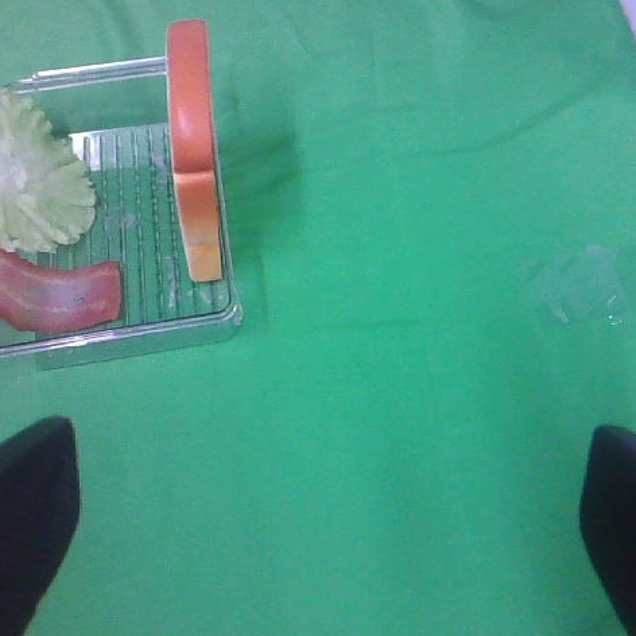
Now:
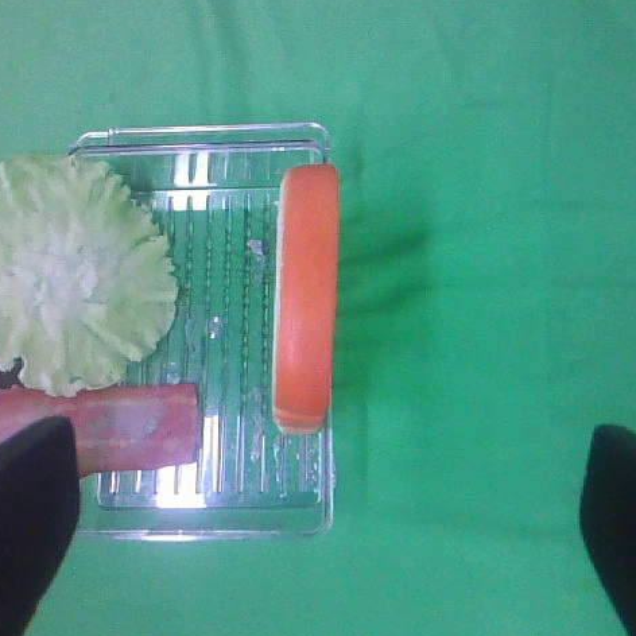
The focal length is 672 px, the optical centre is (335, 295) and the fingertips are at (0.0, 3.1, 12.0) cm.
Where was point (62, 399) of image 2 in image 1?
[4, 253]
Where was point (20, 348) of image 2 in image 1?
out of view
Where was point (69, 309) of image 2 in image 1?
[6, 190]
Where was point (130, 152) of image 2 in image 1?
[50, 88]
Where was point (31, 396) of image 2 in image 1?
out of view
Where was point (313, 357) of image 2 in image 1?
[197, 124]
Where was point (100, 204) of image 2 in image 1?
[28, 128]
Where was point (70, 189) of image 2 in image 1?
[4, 110]
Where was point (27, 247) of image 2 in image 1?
out of view
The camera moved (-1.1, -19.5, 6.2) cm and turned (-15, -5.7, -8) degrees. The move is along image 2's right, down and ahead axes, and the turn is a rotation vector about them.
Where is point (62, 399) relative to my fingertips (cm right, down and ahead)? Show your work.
Match in image 1: (4, 253)
Lens distortion: small
Without the rotation = (4, 253) rotated by (15, 5.7, 8) degrees = (88, 32)
Disparity in y = 32 - 399 = -367 px
Pixels from centre = 32 - 295 = -263 px
Depth = (focal length × move down - pixels from centre × move ahead) / disparity = (672 × (-19.5) - (-263) × 6.2) / (-367) = (-13104 - (-1630.6)) / (-367) = -11473.4 / (-367) = 31.3 cm
Right of the camera = (x - centre x) × depth / focal length = (62 - 335) × 31.3 / 672 = -12.7 cm
Down from the camera = (y - centre y) × depth / focal length = (399 - 295) × 31.3 / 672 = 4.8 cm
From the fingertips = (right, down, depth) - fingertips = (-12.7, 4.8, 31.3) - (0.0, 3.1, 12.0) = (-12.7, 1.7, 19.3) cm
Between the fingers? no
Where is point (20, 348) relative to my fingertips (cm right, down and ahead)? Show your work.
Match in image 1: out of view, so can't triangulate
Estimated depth ≈ 30.1 cm
Right of the camera = (x - centre x) × depth / focal length = (20 - 335) × 30.1 / 672 = -14.1 cm
Down from the camera = (y - centre y) × depth / focal length = (348 - 295) × 30.1 / 672 = 2.4 cm
From the fingertips = (right, down, depth) - fingertips = (-14.1, 2.4, 30.1) - (0.0, 3.1, 12.0) = (-14.1, -0.7, 18.1) cm
Between the fingers? no
